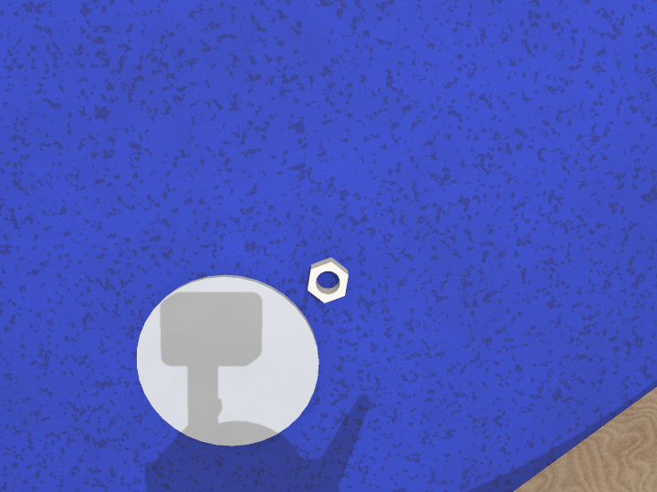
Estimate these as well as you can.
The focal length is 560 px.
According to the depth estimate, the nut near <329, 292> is 29.1 cm from the camera.
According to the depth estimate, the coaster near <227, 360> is 30.2 cm from the camera.
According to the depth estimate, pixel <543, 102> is 27.7 cm from the camera.
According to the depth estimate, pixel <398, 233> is 29.1 cm from the camera.
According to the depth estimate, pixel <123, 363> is 30.6 cm from the camera.
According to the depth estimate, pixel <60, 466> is 32.0 cm from the camera.
